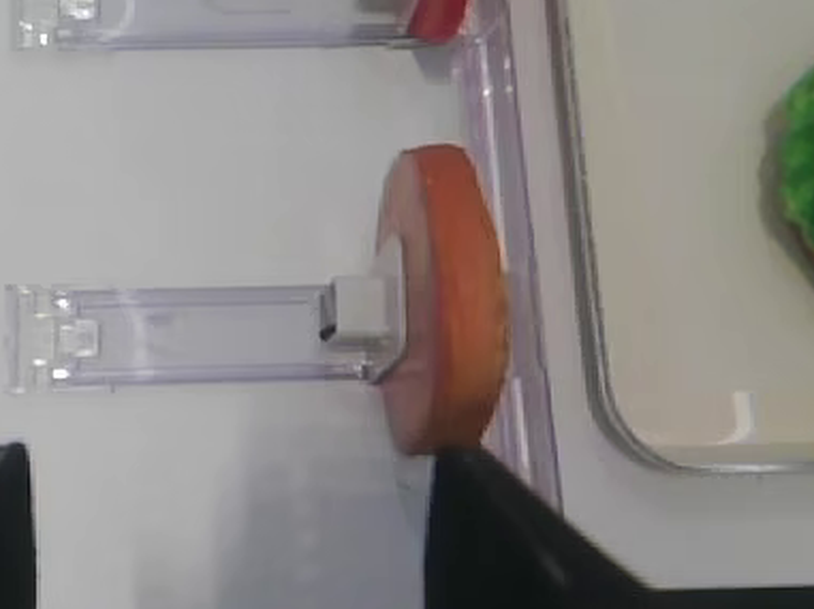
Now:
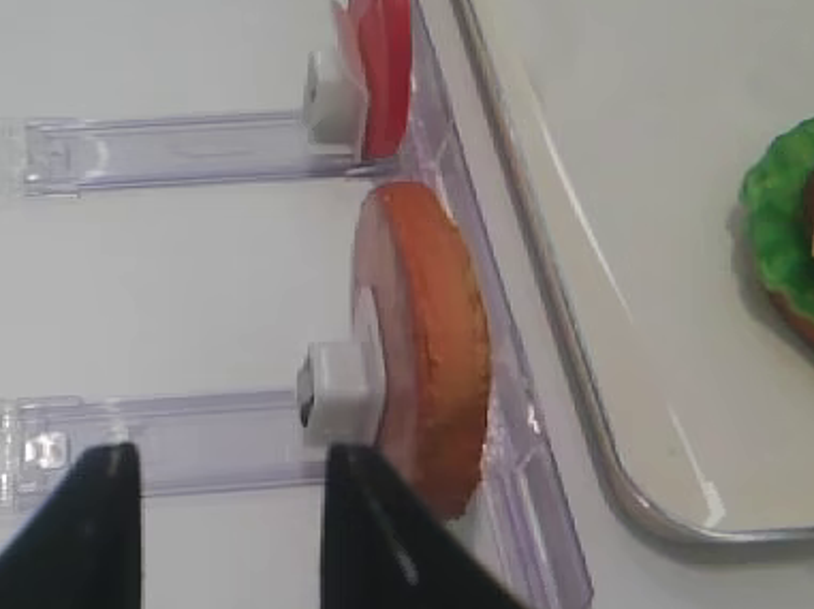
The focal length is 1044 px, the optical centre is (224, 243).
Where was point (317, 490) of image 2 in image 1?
[329, 386]
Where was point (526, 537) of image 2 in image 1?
[513, 441]
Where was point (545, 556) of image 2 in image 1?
[528, 460]
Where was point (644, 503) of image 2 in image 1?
[625, 424]
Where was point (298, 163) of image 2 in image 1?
[340, 30]
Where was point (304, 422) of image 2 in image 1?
[324, 337]
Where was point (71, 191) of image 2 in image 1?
[102, 48]
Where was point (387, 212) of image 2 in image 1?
[429, 193]
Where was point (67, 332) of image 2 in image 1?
[99, 211]
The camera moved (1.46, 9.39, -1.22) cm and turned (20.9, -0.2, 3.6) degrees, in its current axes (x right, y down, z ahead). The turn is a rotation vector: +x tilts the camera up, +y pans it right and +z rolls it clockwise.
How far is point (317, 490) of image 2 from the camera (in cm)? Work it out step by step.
Match in image 1: (329, 386)
Lens distortion: small
Without the rotation = (329, 386) rotated by (-20.9, 0.2, -3.6) degrees = (369, 806)
Shift in y = 806 − 490 = 316 px
Pixels from centre = 806 − 243 = 563 px
Depth = (focal length × move down − pixels from centre × move ahead) / shift = (1044 × 9.39 − 563 × (-1.22)) / 316 = (9803.16 − (-686.86)) / 316 = 10490.02 / 316 = 33.2 cm
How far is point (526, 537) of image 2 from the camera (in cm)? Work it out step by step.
Match in image 1: (513, 441)
Lens distortion: small
Without the rotation = (513, 441) rotated by (-20.9, 0.2, -3.6) degrees = (588, 863)
Shift in y = 863 − 537 = 326 px
Pixels from centre = 863 − 243 = 620 px
Depth = (focal length × move down − pixels from centre × move ahead) / shift = (1044 × 9.39 − 620 × (-1.22)) / 326 = (9803.16 − (-756.4)) / 326 = 10559.56 / 326 = 32.4 cm
